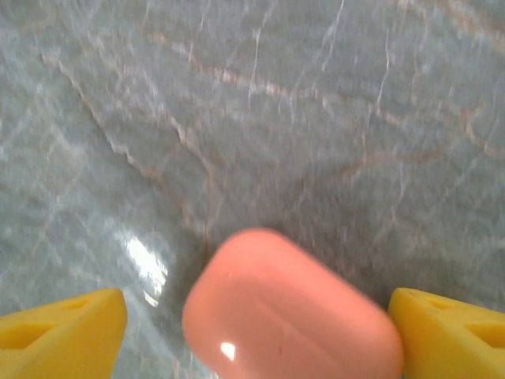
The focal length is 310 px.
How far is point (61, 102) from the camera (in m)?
0.122
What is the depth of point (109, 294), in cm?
8.5
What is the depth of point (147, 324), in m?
0.112
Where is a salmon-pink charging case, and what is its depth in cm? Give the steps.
Position in the image: (269, 315)
Edge pixels: (185, 303), (374, 303)
Size in pixels = 374 − 185 = 189 px
Physical size ≈ 5.4 cm
Distance from the camera = focal length × physical size ÷ size in pixels = 310 × 5.4 ÷ 189 = 8.9 cm
